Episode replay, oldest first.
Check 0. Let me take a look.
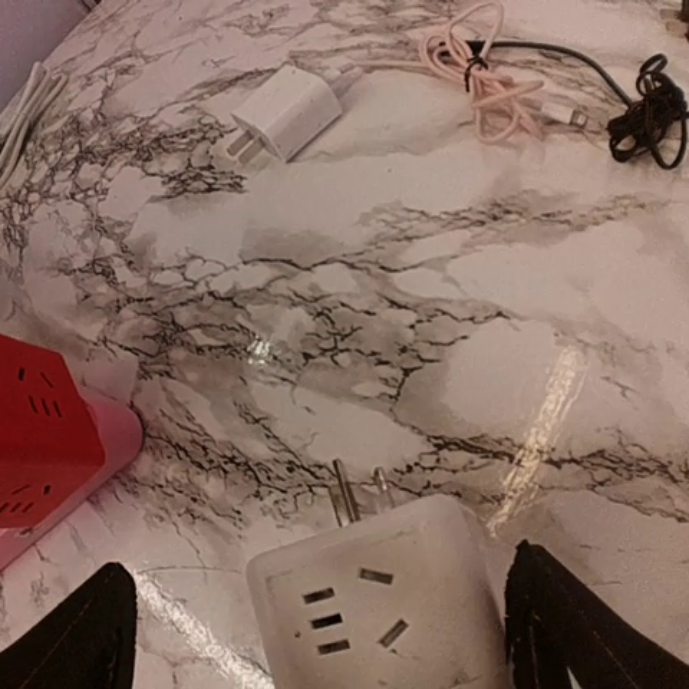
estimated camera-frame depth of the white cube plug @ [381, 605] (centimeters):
9.1
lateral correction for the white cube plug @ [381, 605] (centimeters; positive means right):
1.3
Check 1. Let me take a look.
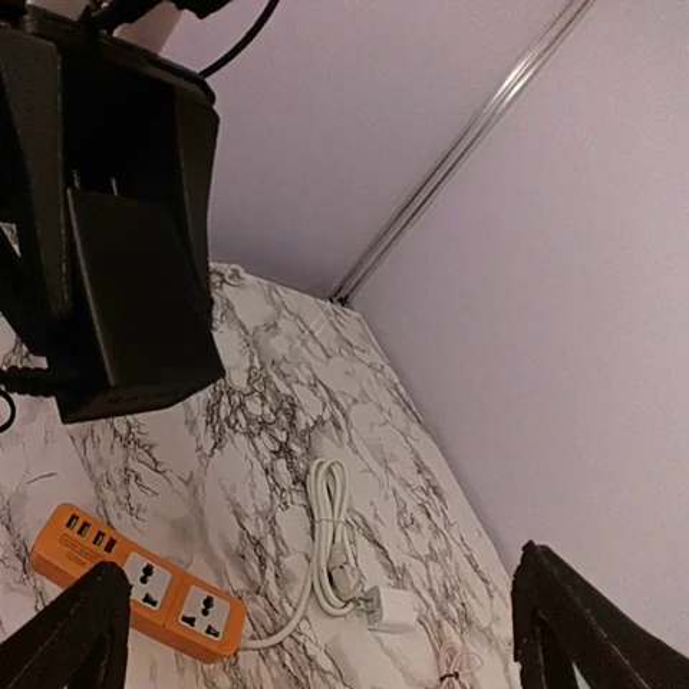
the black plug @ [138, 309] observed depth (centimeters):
10.3
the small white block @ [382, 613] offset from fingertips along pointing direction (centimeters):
19.5
